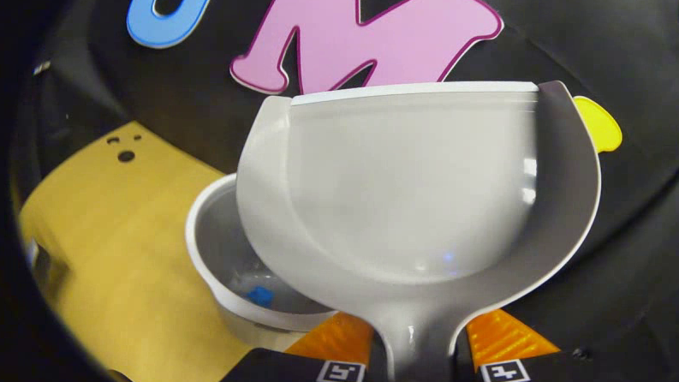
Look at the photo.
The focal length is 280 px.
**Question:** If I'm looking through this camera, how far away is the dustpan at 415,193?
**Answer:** Roughly 15.3 centimetres from the viewpoint.

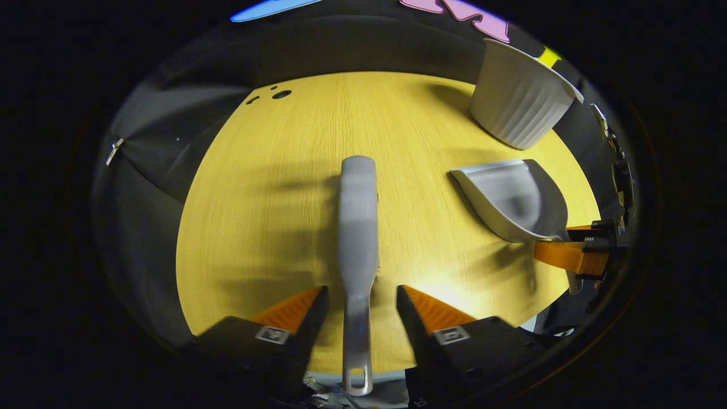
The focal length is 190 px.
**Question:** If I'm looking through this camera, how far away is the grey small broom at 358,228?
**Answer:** Roughly 14.5 centimetres from the viewpoint.

